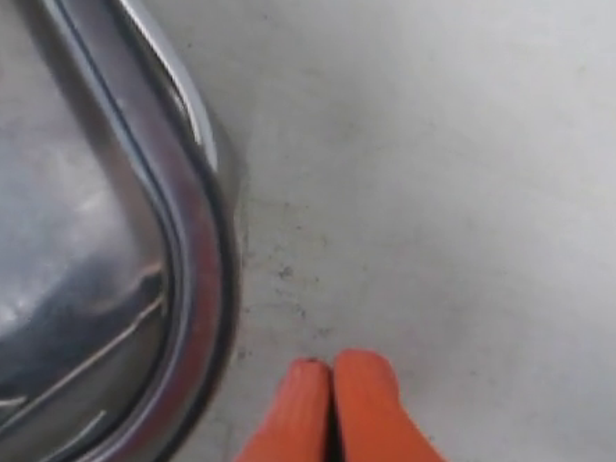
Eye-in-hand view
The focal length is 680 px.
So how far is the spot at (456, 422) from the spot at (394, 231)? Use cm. Straight line: 5 cm.
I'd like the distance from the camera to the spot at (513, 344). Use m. Close to 0.18 m.
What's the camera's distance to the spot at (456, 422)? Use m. The camera is 0.18 m from the spot at (456, 422).
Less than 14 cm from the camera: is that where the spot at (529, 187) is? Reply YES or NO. NO
